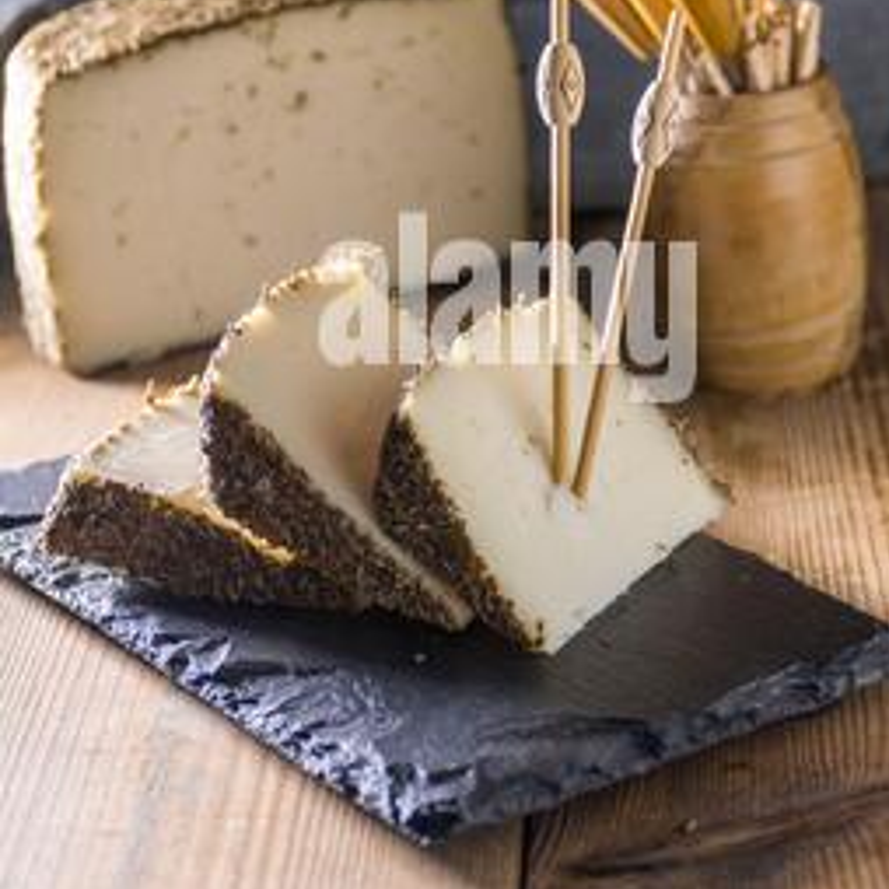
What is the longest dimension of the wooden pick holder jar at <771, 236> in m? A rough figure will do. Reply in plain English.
Around 0.07 m, longest side.

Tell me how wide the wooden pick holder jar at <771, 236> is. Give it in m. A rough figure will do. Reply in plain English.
Roughly 0.05 m.

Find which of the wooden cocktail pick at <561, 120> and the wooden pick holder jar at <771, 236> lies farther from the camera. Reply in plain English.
The wooden pick holder jar, I'd say.

